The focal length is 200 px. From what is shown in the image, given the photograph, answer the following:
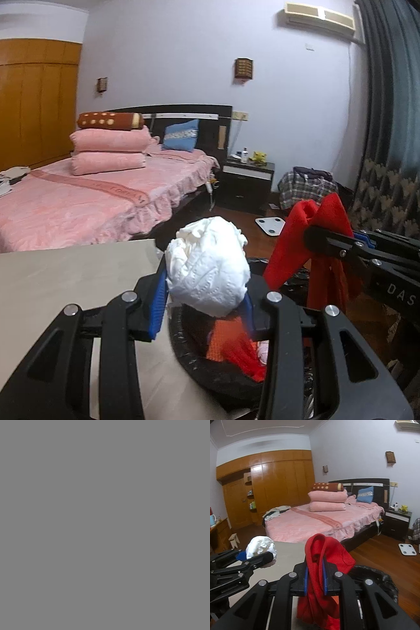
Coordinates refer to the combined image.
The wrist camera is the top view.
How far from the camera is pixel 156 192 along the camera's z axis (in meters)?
1.126

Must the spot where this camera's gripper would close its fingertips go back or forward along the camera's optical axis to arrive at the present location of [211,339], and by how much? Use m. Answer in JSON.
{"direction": "forward", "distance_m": 0.222}

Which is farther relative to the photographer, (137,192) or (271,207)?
(271,207)

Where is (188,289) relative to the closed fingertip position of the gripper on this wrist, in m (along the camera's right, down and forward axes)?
(-0.004, 0.000, -0.044)

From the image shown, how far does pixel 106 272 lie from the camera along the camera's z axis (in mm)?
408

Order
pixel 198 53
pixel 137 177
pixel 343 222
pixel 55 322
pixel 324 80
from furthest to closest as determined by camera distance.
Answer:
pixel 198 53 → pixel 324 80 → pixel 137 177 → pixel 343 222 → pixel 55 322

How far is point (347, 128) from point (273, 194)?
3.771 feet

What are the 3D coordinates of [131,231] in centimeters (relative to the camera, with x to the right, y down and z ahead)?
(-38.9, 10.6, 93.0)

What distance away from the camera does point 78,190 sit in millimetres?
978

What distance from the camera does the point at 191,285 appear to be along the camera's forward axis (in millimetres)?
85

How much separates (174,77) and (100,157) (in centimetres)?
148.0

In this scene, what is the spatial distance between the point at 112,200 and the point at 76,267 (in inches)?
22.21

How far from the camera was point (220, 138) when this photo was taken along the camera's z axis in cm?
204.9

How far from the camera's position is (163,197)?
1.184 meters

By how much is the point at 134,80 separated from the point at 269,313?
2.961 meters

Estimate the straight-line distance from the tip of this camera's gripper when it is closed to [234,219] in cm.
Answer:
169.1

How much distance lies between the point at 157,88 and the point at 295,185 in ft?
6.570

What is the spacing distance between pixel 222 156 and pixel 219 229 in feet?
6.885

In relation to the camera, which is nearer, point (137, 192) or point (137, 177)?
point (137, 192)

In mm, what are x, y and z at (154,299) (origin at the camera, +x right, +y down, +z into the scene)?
(-23, 38, 75)

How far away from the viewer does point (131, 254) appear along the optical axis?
0.483m

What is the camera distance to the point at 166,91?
2100mm

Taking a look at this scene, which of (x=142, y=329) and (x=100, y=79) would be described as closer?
(x=142, y=329)

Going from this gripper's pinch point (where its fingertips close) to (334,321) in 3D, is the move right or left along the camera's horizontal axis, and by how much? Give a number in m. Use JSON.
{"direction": "right", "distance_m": 0.055}

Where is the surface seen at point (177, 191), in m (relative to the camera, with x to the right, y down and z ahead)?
(-0.220, -0.124, 1.338)

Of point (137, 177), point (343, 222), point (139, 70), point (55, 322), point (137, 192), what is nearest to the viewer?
point (55, 322)

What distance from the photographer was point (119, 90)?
2.284 m
